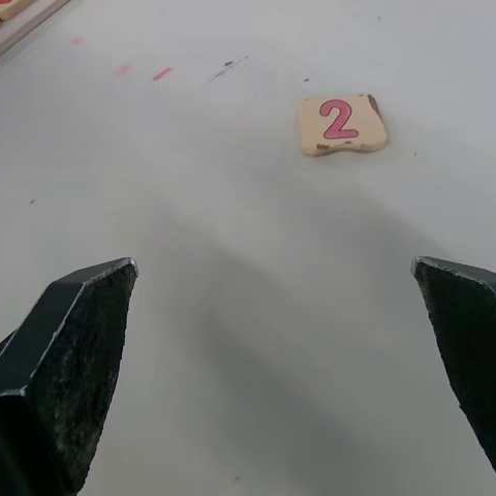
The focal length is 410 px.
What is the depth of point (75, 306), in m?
0.068
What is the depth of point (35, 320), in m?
0.064
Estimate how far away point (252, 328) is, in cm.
12.9
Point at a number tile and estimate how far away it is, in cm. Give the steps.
Location: (335, 124)
Opposite edges: (301, 128), (383, 122)
Size in pixels = √((383 − 301)² + (128 − 122)²) = 82 px
Actual size ≈ 3.3 cm
Depth = focal length × actual size ÷ size in pixels = 410 × 3.3 ÷ 82 = 16.5 cm
